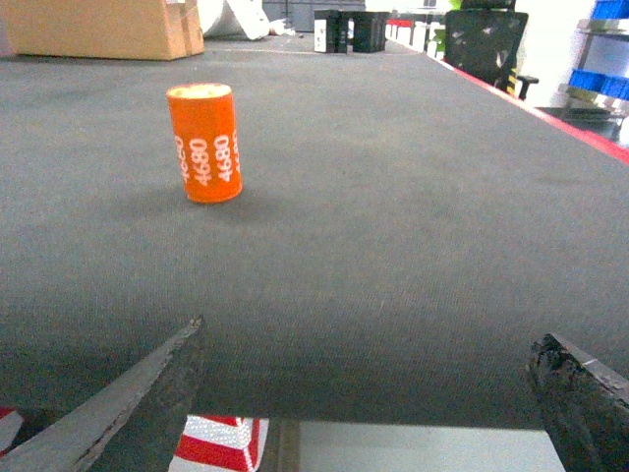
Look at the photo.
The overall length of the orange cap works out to 9 centimeters.
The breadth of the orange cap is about 4 centimeters.
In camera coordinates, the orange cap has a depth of 27 centimeters.
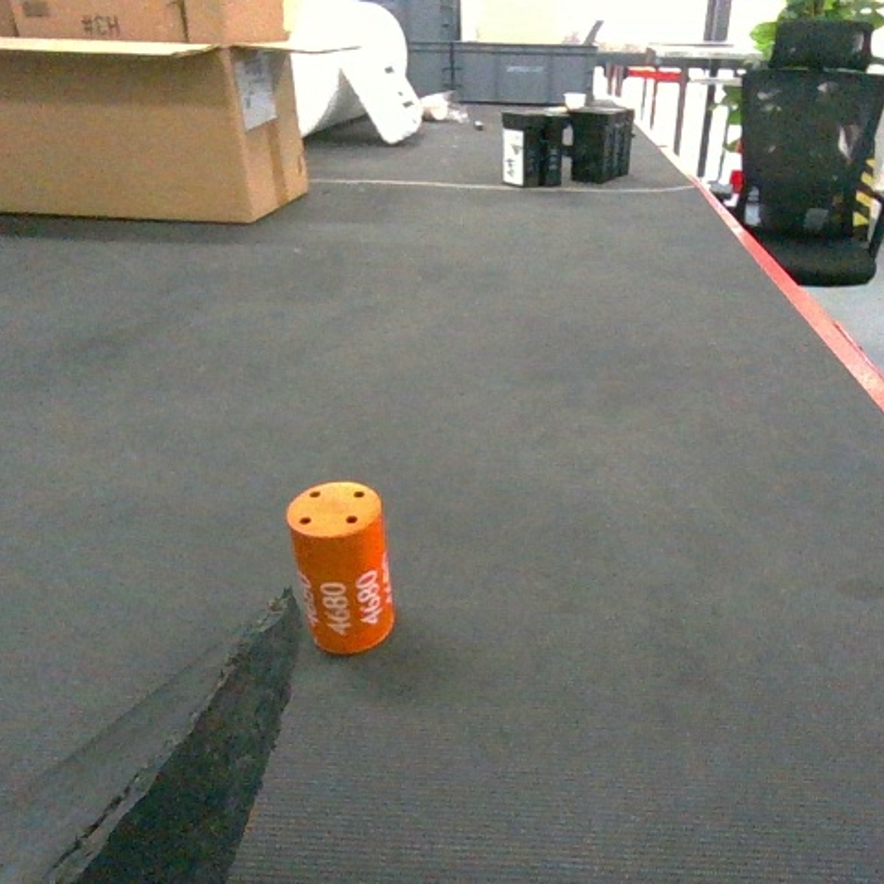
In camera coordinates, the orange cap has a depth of 35 centimeters.
